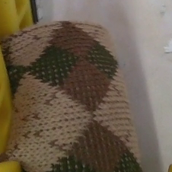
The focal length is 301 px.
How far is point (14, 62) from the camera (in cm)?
9.5
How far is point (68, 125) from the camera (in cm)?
8.9
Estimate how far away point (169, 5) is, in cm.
12.6
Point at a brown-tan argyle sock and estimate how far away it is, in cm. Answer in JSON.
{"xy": [75, 143], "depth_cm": 8.8}
